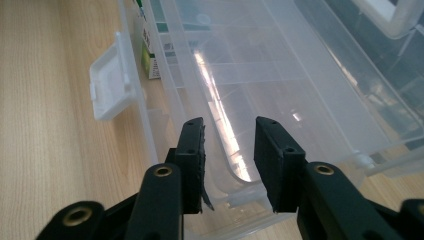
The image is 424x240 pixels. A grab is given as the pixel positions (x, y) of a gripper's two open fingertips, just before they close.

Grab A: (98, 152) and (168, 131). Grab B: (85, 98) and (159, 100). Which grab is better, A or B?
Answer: B

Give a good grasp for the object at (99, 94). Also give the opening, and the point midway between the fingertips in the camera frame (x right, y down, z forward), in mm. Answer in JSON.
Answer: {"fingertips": [[88, 79], [151, 75]], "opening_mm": 57, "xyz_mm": [-86, -42, 209]}

